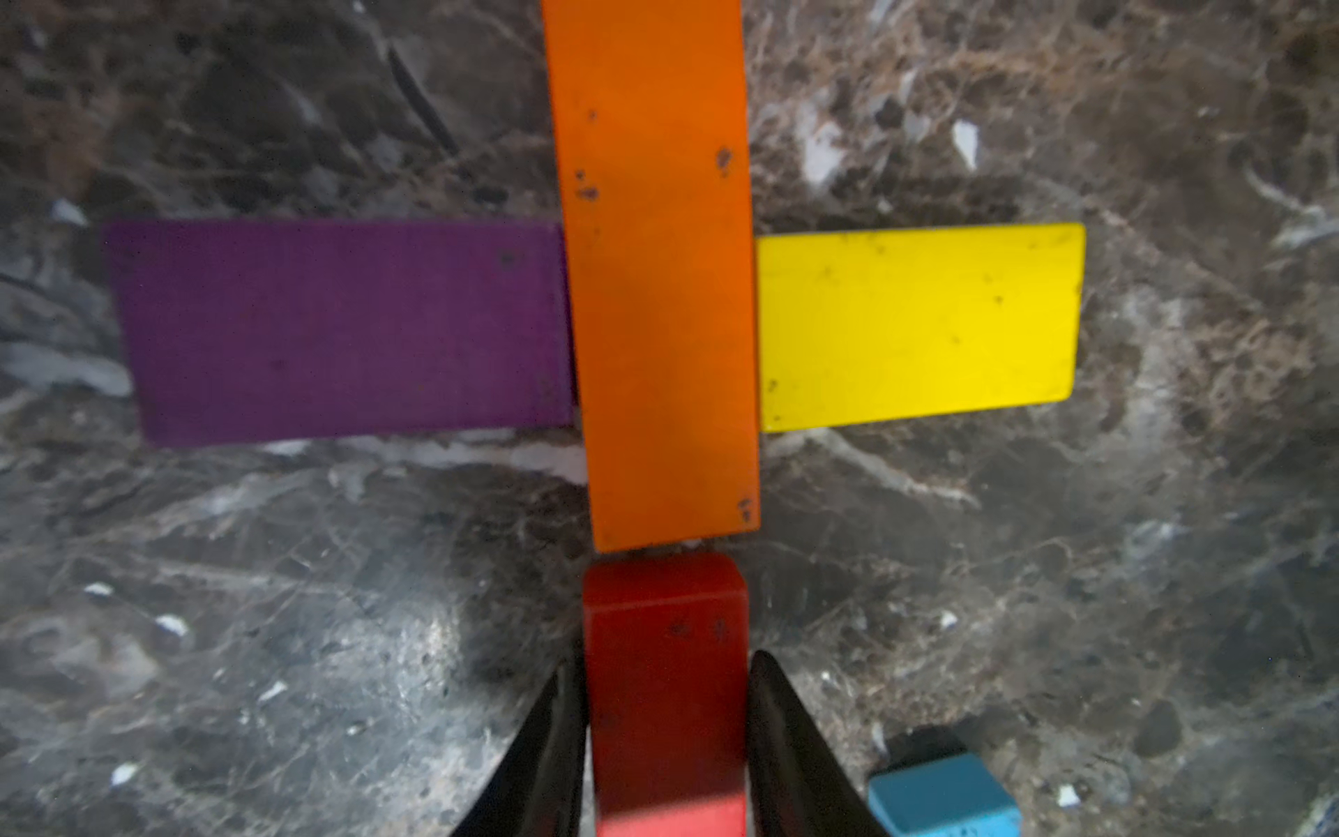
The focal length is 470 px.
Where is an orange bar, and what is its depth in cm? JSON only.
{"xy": [644, 62], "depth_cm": 6.6}
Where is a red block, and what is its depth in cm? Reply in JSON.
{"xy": [667, 608], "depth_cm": 8.2}
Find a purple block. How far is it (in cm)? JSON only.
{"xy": [304, 329], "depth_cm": 6.5}
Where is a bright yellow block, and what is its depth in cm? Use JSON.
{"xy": [909, 323], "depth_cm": 7.9}
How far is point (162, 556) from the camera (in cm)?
8.0
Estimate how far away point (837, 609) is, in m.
0.104
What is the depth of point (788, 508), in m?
0.098
